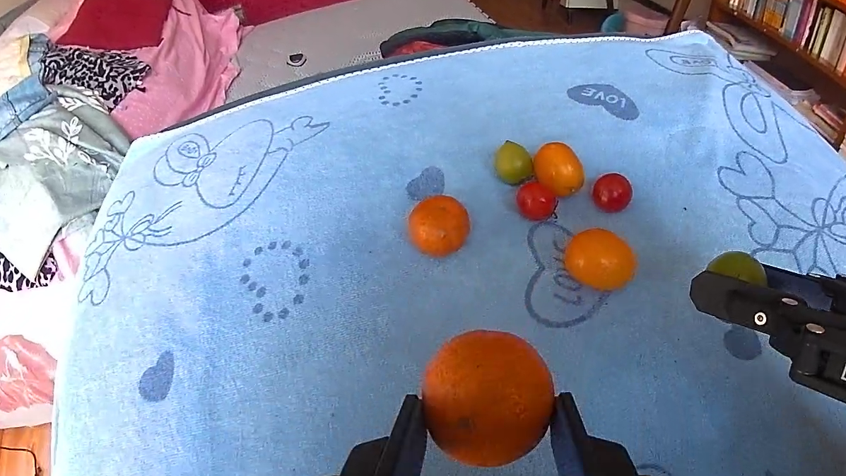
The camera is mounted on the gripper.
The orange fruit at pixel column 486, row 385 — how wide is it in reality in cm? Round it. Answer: 4
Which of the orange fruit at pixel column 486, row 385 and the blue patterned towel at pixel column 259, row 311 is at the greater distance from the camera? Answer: blue patterned towel
